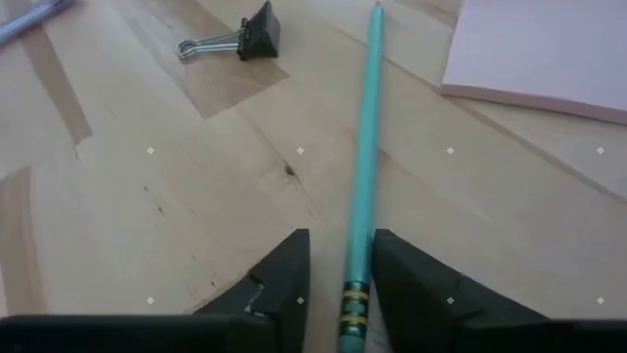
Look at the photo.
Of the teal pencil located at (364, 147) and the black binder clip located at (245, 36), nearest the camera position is the teal pencil.
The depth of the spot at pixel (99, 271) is 9.3 cm.
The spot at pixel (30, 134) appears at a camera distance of 12.5 cm.
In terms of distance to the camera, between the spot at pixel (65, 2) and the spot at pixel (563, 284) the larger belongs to the spot at pixel (65, 2).
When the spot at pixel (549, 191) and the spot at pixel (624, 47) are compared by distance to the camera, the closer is the spot at pixel (549, 191).
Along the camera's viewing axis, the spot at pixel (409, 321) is 7.7 cm out.
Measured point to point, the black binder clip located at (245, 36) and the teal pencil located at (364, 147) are 7.4 cm apart.
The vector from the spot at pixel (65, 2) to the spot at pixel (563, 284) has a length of 23.9 cm.
